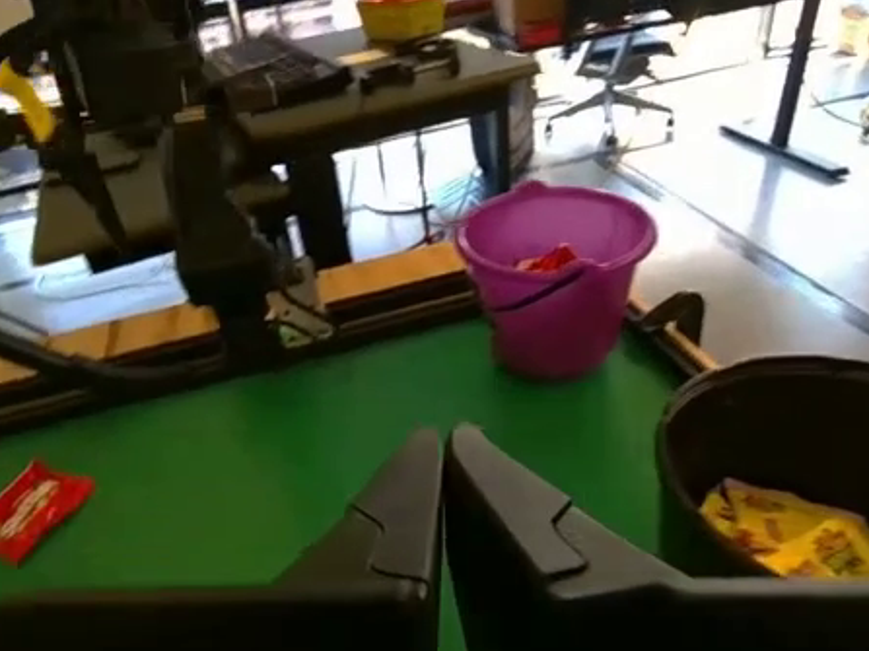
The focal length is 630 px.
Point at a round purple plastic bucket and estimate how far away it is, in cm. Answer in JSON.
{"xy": [555, 311], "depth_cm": 50.2}
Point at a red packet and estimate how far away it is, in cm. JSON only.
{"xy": [45, 496], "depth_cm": 53.2}
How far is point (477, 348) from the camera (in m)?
0.635
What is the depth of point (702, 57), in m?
3.557
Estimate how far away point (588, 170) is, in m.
3.092
